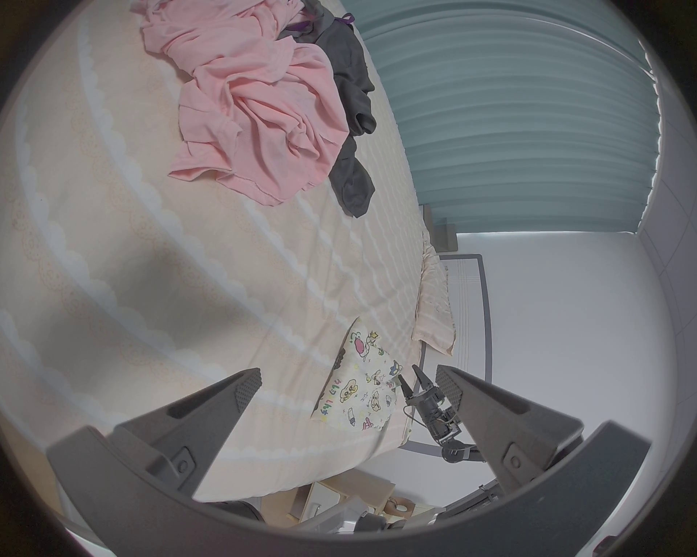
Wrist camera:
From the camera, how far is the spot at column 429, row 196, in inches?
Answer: approx. 58.6in
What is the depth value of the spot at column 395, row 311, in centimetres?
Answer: approx. 61.7cm
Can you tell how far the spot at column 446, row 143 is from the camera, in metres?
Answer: approx. 1.053m
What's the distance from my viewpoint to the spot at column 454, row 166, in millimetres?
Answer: approx. 1178mm
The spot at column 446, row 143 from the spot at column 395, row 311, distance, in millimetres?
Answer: approx. 1271mm
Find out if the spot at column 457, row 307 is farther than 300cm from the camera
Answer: no
